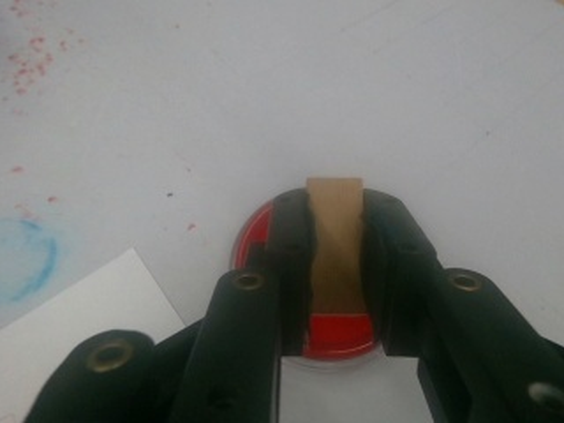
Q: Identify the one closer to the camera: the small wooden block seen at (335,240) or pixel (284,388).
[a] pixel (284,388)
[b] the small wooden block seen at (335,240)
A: [b] the small wooden block seen at (335,240)
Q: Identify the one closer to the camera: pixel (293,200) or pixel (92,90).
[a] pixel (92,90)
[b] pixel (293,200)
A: [b] pixel (293,200)
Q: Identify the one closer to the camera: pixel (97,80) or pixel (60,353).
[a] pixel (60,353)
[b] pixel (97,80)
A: [a] pixel (60,353)
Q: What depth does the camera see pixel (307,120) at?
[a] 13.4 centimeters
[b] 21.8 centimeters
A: [b] 21.8 centimeters
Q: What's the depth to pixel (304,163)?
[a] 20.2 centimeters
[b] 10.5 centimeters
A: [a] 20.2 centimeters
